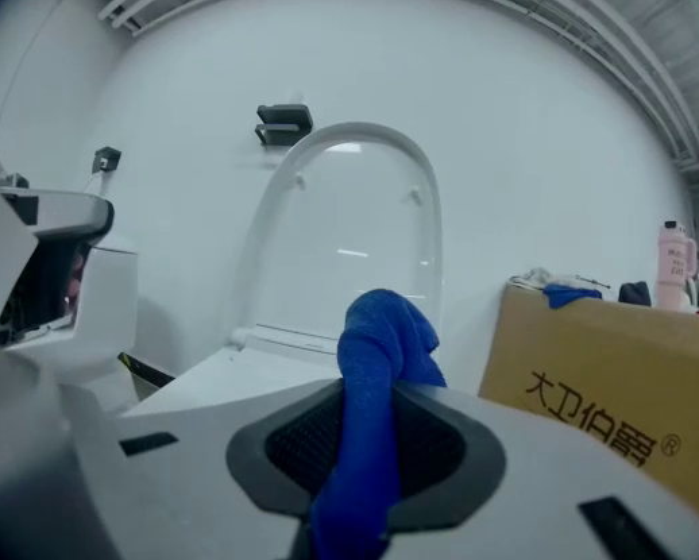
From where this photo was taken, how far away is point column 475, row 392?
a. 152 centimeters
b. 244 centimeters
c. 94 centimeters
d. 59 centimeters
d
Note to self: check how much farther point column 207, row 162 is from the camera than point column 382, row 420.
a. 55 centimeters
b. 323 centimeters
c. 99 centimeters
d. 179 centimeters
a
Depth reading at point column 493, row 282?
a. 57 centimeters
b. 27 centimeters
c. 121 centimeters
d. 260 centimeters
a
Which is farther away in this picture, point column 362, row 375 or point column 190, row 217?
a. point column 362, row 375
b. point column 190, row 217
b
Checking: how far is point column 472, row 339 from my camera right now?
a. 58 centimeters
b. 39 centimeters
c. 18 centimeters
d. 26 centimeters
a
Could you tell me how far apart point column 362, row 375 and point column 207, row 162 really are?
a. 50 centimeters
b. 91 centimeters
b
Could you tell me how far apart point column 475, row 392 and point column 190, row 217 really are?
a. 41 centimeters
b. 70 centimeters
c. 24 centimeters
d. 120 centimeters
d
